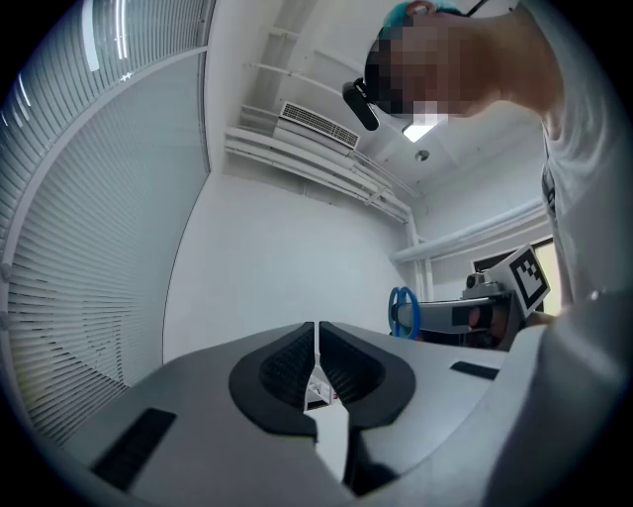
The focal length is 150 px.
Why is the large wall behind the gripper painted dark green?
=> The wall behind the gripper is not dark green; it is white.
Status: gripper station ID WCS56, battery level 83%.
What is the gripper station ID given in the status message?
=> The gripper station ID is WCS56.
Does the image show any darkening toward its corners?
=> Yes, the corners of the image fade to black, as is common with a wide-angle lens.
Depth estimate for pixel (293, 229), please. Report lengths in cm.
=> about 176 cm
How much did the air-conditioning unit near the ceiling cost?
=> The price of the air-conditioning unit cannot be determined from the photo.
